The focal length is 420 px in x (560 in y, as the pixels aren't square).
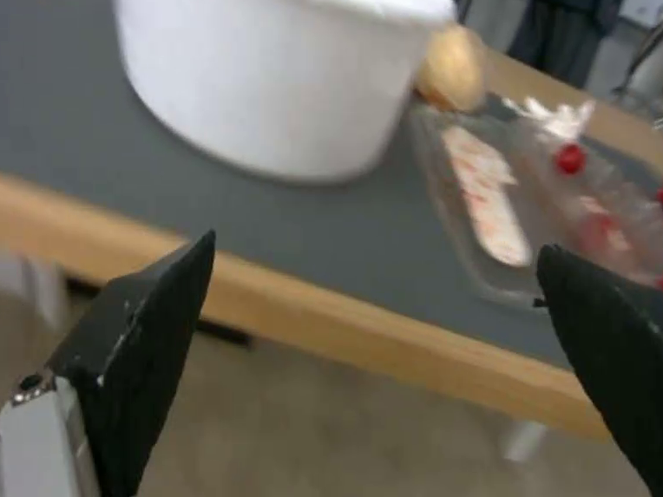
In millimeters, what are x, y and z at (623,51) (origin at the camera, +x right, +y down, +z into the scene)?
(2063, -1044, 2929)

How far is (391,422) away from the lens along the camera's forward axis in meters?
1.128

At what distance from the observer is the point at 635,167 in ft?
1.809

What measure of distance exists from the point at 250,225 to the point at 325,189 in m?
0.063

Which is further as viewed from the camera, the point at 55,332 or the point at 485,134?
the point at 55,332

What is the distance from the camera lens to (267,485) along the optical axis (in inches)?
36.33

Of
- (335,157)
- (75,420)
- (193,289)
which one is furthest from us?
(335,157)

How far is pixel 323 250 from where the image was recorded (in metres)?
0.227

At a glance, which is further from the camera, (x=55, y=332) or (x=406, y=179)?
(x=55, y=332)

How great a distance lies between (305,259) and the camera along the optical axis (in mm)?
218

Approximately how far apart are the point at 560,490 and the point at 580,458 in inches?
6.47

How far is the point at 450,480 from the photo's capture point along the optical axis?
1.064 m

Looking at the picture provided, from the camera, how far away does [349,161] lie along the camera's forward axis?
0.897 feet

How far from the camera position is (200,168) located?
9.45 inches

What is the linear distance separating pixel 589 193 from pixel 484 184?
0.123 metres

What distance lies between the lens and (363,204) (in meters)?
0.271

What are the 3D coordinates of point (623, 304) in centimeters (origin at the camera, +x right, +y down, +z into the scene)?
(6.3, 0.9, 8.8)

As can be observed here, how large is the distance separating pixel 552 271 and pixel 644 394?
0.114ft

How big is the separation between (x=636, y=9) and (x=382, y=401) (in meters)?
3.085

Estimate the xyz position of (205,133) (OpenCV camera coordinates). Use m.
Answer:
(-0.070, -0.048, 0.238)

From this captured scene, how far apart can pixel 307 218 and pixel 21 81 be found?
16.8 cm

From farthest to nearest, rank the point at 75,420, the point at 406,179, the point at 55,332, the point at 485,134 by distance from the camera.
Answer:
1. the point at 55,332
2. the point at 485,134
3. the point at 406,179
4. the point at 75,420

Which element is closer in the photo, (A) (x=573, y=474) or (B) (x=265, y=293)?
(B) (x=265, y=293)
